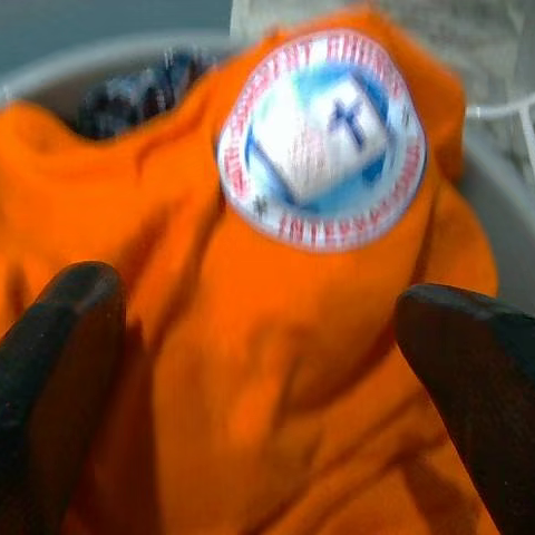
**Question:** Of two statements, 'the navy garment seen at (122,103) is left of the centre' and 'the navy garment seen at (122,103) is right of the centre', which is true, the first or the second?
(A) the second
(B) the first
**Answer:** (B) the first

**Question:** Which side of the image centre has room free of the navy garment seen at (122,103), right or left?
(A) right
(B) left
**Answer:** (A) right

